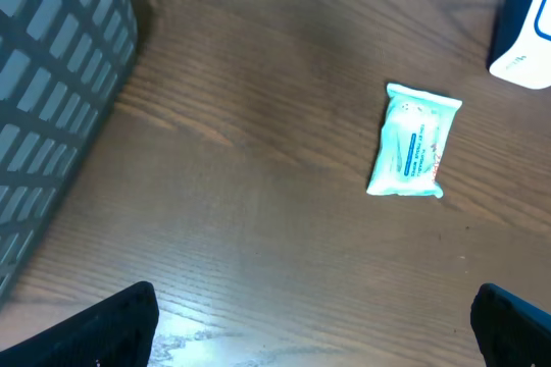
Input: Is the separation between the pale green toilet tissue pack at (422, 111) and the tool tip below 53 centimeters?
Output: yes
